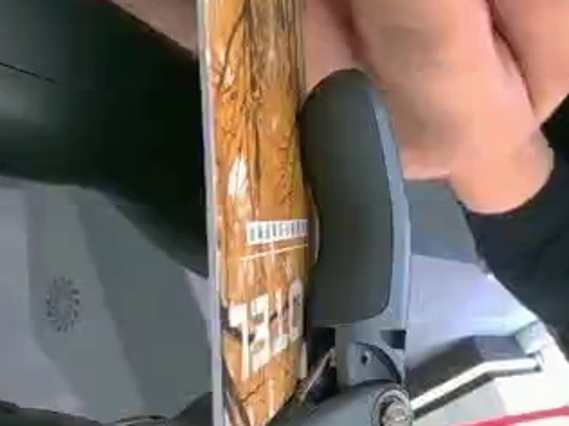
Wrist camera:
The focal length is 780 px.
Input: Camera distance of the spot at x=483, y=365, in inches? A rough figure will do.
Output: 204 inches
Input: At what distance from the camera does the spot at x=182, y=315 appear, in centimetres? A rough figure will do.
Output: 130 centimetres
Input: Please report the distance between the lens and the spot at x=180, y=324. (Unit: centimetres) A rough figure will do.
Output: 129 centimetres
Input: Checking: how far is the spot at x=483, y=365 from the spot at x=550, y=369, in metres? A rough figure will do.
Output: 0.62 metres
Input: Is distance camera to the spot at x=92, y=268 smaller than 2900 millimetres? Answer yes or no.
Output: Yes
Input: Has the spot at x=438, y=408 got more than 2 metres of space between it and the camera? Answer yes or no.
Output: Yes
